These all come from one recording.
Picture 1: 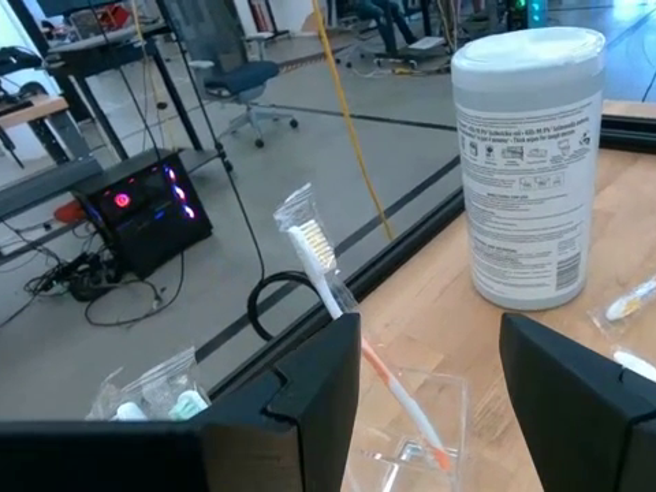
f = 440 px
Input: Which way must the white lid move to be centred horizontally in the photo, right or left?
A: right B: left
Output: B
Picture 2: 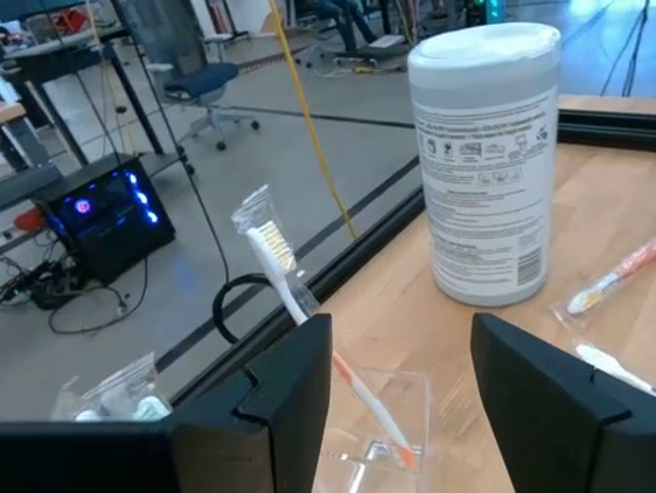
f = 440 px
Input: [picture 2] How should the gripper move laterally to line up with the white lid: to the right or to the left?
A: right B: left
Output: A
